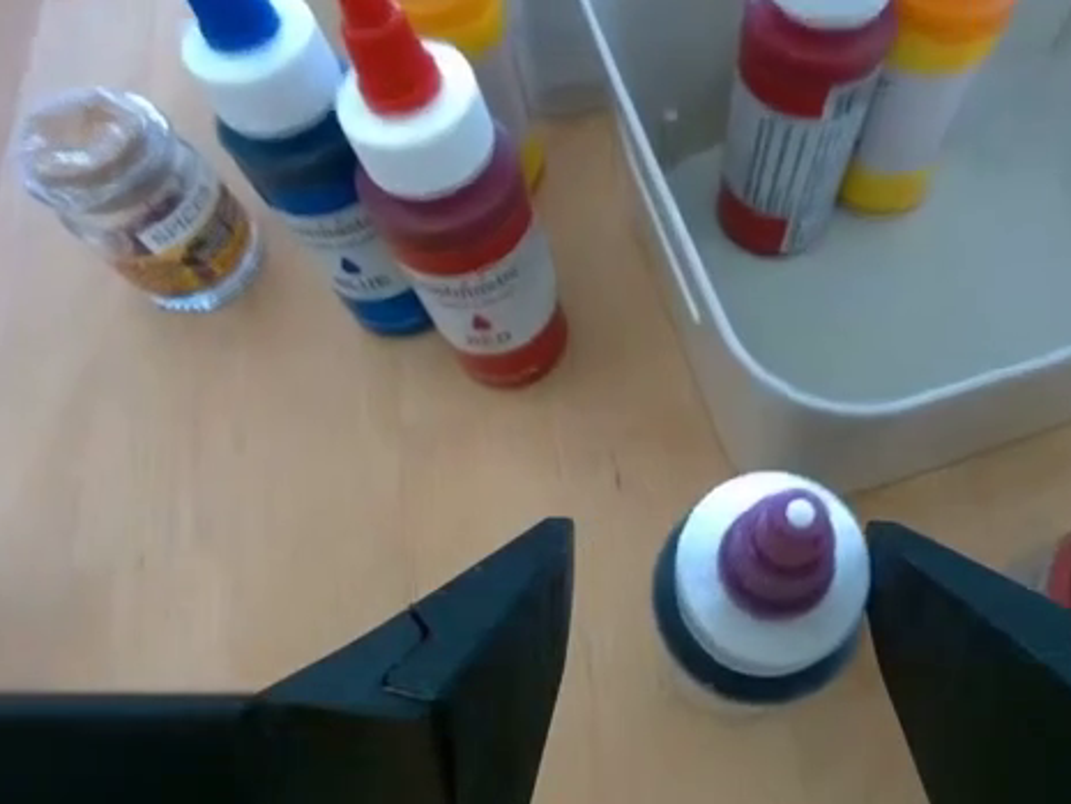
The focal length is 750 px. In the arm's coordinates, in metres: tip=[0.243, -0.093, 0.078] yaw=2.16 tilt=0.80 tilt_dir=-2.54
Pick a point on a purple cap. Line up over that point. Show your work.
Purple cap: at (775, 556)
Going straight down, the gripper lands at: (716, 552)
Error right in the image ≈ 0.006 m
Error up in the image ≈ -0.005 m
Image right, in the arm's axes = (cos(yaw), sin(yaw)) = (cos(2.16), sin(2.16)) = (-0.556, 0.831)
Image up, in the arm's axes = (-sin(yaw), cos(yaw)) = (-0.831, -0.556)
Move = error right × image right + error up × image up = 0.006 × (-0.556, 0.831) + (-0.005) × (-0.831, -0.556) = (0.001, 0.008) m
New position = tip + move = (0.243, -0.093) + (0.001, 0.008) = (0.244, -0.085) m
Distance to move = √(0.001² + 0.008²) = 0.008 m
Lined up already (within 0.02 m)? 0.008 < 0.02, so yes
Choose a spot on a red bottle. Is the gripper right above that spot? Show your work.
Red bottle: at (811, 54)
Going straight down, the gripper lands at: (716, 552)
Error right in the image ≈ 0.027 m
Error up in the image ≈ 0.114 m
Image right, in the arm's axes = (cos(yaw), sin(yaw)) = (cos(2.16), sin(2.16)) = (-0.556, 0.831)
Image up, in the arm's axes = (-sin(yaw), cos(yaw)) = (-0.831, -0.556)
Move = error right × image right + error up × image up = 0.027 × (-0.556, 0.831) + 0.114 × (-0.831, -0.556) = (-0.110, -0.041) m
New position = tip + move = (0.243, -0.093) + (-0.110, -0.041) = (0.133, -0.134) m
Distance to move = √((-0.110)² + (-0.041)²) = 0.117 m
Lined up (within 0.02 m)? 0.117 ≥ 0.02, so no
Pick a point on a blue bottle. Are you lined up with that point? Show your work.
Blue bottle: at (259, 56)
Going straight down, the gripper lands at: (716, 552)
Error right in the image ≈ -0.086 m
Error up in the image ≈ 0.098 m
Image right, in the arm's axes = (cos(yaw), sin(yaw)) = (cos(2.16), sin(2.16)) = (-0.556, 0.831)
Image up, in the arm's axes = (-sin(yaw), cos(yaw)) = (-0.831, -0.556)
Move = error right × image right + error up × image up = -0.086 × (-0.556, 0.831) + 0.098 × (-0.831, -0.556) = (-0.034, -0.126) m
New position = tip + move = (0.243, -0.093) + (-0.034, -0.126) = (0.209, -0.219) m
Distance to move = √((-0.034)² + (-0.126)²) = 0.131 m
Lined up (within 0.02 m)? 0.131 ≥ 0.02, so no
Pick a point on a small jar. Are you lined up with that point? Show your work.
Small jar: at (137, 194)
Going straight down, the gripper lands at: (716, 552)
Error right in the image ≈ -0.146 m
Error up in the image ≈ 0.111 m
Image right, in the arm's axes = (cos(yaw), sin(yaw)) = (cos(2.16), sin(2.16)) = (-0.556, 0.831)
Image up, in the arm's axes = (-sin(yaw), cos(yaw)) = (-0.831, -0.556)
Move = error right × image right + error up × image up = -0.146 × (-0.556, 0.831) + 0.111 × (-0.831, -0.556) = (-0.011, -0.183) m
New position = tip + move = (0.243, -0.093) + (-0.011, -0.183) = (0.232, -0.276) m
Distance to move = √((-0.011)² + (-0.183)²) = 0.183 m
Lined up (within 0.02 m)? 0.183 ≥ 0.02, so no
